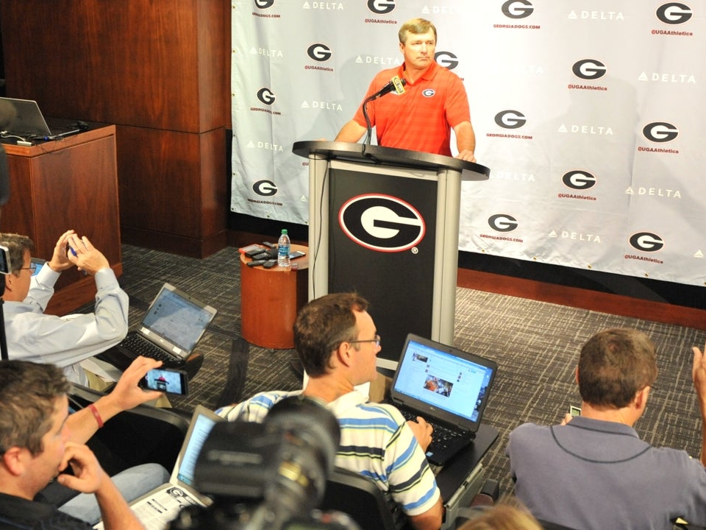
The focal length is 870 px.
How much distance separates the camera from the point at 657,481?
2093 mm

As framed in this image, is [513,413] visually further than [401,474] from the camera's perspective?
Yes

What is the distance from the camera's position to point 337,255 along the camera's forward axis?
13.4 feet

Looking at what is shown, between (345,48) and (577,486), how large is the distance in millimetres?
3986

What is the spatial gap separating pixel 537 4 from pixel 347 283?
212 centimetres

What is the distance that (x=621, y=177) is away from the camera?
16.7 ft

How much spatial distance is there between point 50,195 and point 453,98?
7.81 ft

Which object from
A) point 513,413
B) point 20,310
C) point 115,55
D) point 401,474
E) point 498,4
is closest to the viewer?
point 401,474

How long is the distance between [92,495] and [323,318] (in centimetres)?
79

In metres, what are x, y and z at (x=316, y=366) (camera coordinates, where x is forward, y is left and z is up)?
(2.26, 0.09, -0.26)

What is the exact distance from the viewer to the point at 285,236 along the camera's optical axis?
478 cm

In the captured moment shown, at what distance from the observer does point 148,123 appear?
19.9ft

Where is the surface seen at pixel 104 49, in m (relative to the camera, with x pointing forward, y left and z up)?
(6.05, 1.73, 1.49)

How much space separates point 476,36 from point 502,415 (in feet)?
7.59

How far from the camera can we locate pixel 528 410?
421 cm

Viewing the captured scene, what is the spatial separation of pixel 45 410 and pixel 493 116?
12.9 ft

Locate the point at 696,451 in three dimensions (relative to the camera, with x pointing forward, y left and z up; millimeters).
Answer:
(3838, -1505, -816)

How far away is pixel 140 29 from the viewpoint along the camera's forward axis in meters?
5.90

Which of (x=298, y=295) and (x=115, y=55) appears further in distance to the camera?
(x=115, y=55)

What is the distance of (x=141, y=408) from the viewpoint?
2549mm

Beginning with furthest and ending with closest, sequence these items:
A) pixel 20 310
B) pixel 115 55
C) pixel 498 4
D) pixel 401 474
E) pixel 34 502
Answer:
pixel 115 55 > pixel 498 4 > pixel 20 310 > pixel 401 474 > pixel 34 502

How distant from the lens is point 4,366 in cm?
189

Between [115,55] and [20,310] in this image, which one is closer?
[20,310]
